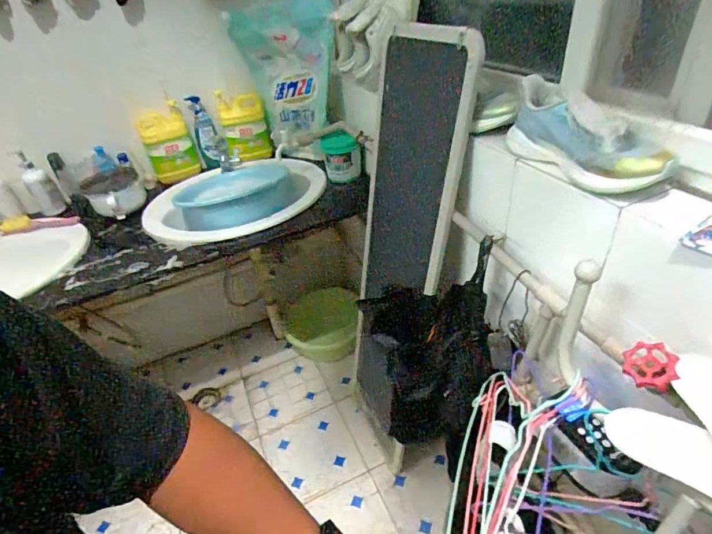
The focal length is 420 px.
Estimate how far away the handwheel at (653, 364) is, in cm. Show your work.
Edges: (621, 363), (677, 363)
Real size ≈ 6.7 cm
Size in pixels = 677 - 621 = 56 px
Distance from the camera = focal length * real size / size in pixels = 420 * 6.7 / 56 = 50.2 cm
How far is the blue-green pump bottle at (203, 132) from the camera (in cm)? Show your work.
Edges: (194, 95), (215, 168)
Real size ≈ 25.1 cm
Size in pixels = sqrt((215 - 194)^2 + (168 - 95)^2) = 76 px
Distance from the camera = focal length * real size / size in pixels = 420 * 25.1 / 76 = 138.7 cm
